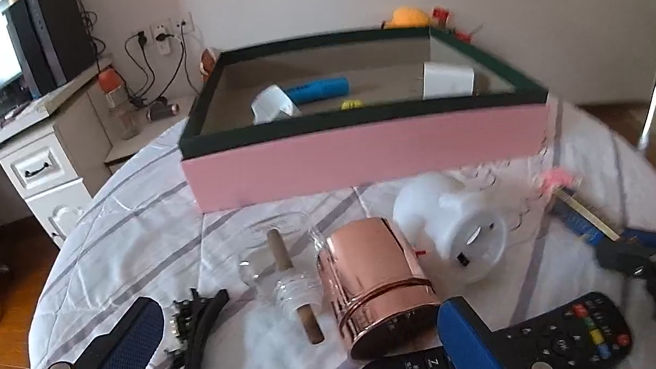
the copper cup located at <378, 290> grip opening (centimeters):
4.0
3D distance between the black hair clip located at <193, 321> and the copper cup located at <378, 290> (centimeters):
9.5
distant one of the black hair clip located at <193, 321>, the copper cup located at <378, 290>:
black hair clip
